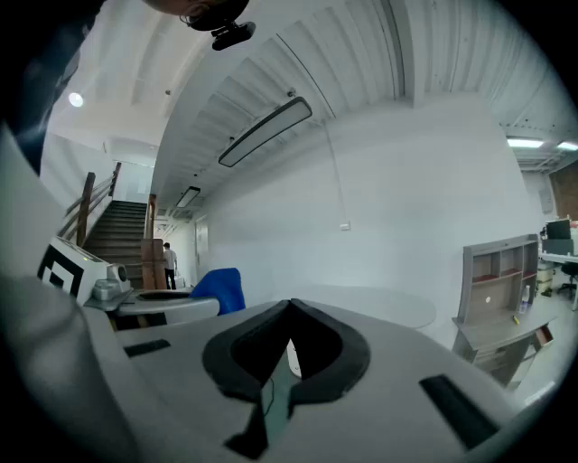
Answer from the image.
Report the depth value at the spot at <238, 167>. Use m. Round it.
2.35 meters
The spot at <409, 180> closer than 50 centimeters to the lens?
No
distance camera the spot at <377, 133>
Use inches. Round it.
43 inches
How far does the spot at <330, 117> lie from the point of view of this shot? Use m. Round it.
1.37 meters
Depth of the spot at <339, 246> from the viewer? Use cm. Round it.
131 centimeters
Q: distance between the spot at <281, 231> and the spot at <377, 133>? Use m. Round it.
1.59 meters
